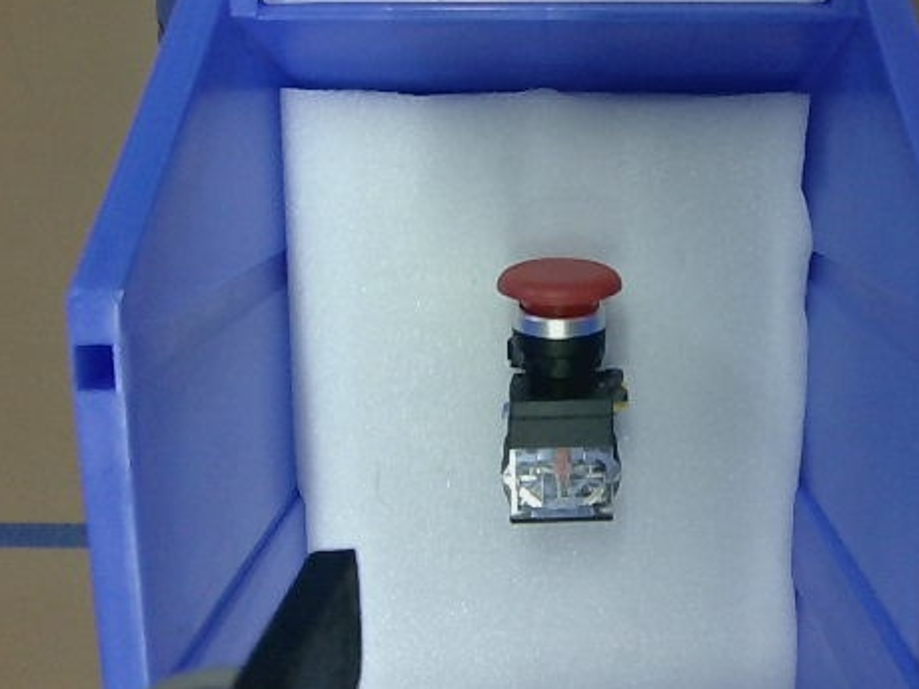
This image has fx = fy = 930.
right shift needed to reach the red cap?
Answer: No.
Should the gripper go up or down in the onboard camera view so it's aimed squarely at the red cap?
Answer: Up.
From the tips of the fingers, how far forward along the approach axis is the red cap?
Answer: Approx. 11.4 centimetres.
